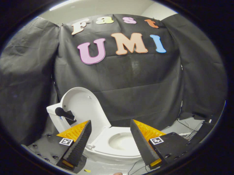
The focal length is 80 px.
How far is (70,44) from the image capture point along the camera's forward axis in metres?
0.69

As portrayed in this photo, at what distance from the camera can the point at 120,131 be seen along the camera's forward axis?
1.562ft

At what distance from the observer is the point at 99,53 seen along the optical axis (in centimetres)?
70.2

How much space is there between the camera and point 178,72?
2.581 feet

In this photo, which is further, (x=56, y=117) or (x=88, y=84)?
(x=88, y=84)

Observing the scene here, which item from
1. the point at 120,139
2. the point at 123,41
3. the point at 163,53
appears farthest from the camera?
the point at 163,53

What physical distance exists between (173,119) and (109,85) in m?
0.99

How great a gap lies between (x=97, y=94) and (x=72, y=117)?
454mm

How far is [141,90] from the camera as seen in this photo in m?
0.78

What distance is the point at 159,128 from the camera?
768 millimetres

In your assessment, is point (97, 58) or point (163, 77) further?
point (163, 77)

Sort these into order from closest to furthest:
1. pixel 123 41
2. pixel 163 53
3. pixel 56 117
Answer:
pixel 56 117 → pixel 123 41 → pixel 163 53

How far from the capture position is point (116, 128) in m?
0.52

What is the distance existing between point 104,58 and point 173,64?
832 mm

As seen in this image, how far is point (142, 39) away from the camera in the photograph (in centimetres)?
69.7

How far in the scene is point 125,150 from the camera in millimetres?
331

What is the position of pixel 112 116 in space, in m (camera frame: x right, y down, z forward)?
(-0.048, 0.336, 0.755)

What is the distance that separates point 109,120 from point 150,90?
555 millimetres

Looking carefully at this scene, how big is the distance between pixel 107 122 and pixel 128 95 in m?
0.36

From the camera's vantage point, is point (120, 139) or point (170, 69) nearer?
point (120, 139)

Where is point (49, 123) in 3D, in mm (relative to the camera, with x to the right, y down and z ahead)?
(-555, 336, 418)

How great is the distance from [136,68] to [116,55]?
0.24 meters

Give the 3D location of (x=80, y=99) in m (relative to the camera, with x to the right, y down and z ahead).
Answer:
(-0.225, 0.087, 0.447)
